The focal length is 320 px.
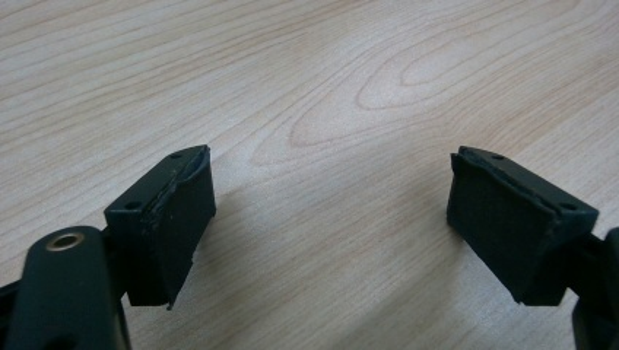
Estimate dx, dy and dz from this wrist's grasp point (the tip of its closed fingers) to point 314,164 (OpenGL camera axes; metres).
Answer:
(-0.008, 0.006, -0.015)

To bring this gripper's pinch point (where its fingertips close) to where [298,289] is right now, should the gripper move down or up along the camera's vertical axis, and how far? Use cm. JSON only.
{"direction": "down", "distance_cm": 3.7}

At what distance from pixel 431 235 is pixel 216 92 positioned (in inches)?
4.18

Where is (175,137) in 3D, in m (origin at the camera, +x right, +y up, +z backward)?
(-0.054, 0.015, -0.128)

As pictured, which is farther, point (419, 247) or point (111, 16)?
point (111, 16)

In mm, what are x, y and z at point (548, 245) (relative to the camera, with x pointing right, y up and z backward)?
(52, -15, -69)

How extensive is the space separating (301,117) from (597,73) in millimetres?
147

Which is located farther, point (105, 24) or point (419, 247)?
point (105, 24)

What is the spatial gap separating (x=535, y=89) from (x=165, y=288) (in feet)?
0.56

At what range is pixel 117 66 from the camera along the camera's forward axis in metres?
0.14

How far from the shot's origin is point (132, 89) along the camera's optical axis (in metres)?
0.14

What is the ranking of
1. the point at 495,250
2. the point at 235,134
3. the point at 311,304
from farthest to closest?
1. the point at 235,134
2. the point at 311,304
3. the point at 495,250

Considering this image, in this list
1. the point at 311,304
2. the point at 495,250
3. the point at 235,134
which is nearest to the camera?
the point at 495,250

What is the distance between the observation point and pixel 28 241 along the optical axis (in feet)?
0.36

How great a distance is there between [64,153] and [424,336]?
14.8cm

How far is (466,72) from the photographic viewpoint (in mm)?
150

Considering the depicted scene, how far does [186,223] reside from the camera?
0.269 feet

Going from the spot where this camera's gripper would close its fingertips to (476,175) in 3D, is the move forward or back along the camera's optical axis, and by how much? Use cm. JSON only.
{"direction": "back", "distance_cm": 2.2}

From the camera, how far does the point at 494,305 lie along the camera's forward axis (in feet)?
0.36

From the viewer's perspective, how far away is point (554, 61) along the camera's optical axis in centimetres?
15.5

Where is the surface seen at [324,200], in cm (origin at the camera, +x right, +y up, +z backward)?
(0.6, -1.0, -12.1)

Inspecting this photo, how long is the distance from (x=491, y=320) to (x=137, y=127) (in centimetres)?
15.1

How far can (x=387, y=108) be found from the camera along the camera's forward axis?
0.14 meters

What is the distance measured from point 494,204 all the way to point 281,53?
11.2 centimetres

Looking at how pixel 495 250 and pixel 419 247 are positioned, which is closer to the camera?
pixel 495 250

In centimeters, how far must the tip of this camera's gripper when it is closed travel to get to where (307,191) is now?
1.6

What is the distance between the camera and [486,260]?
0.09m
